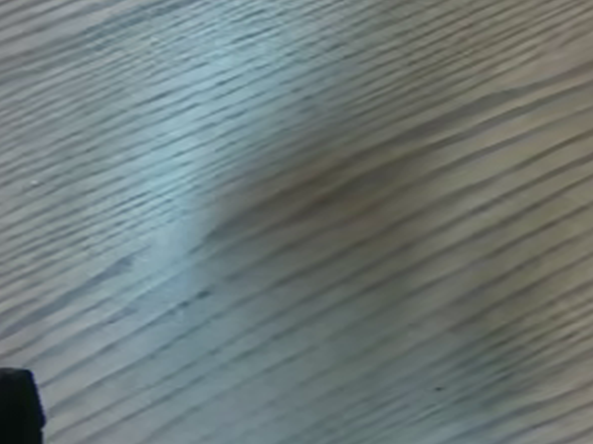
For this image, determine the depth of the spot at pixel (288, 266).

About 10.4 inches.

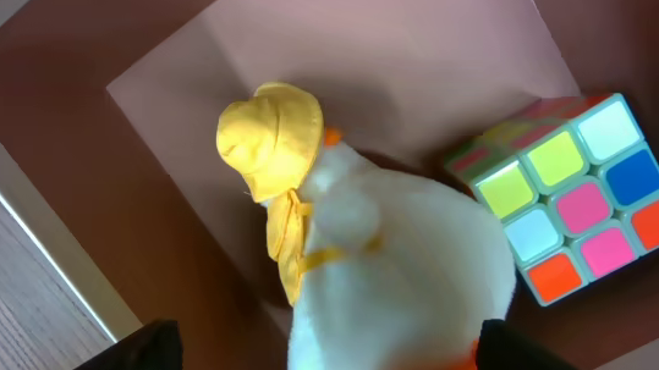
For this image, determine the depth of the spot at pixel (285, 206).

About 6.0 inches.

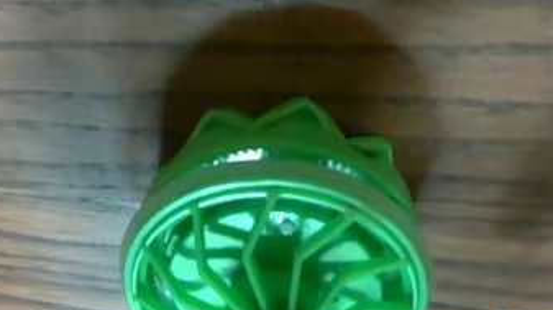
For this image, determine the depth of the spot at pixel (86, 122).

About 3.9 inches.

